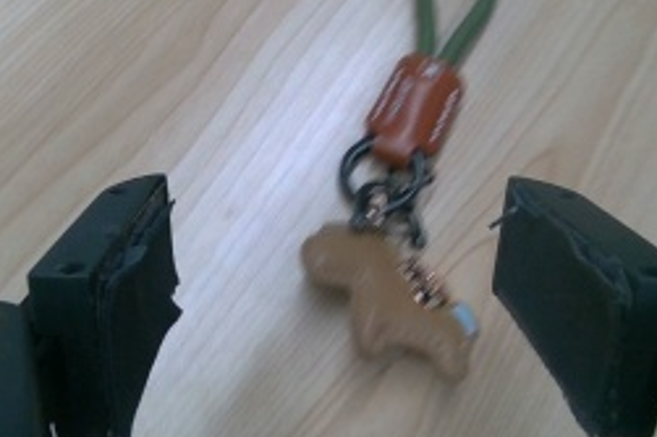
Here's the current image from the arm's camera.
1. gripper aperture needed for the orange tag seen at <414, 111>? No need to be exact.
Around 26 mm across.
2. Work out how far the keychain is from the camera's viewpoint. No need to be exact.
About 160 mm.
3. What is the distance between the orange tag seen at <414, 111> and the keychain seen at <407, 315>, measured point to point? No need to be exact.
The distance is about 70 mm.
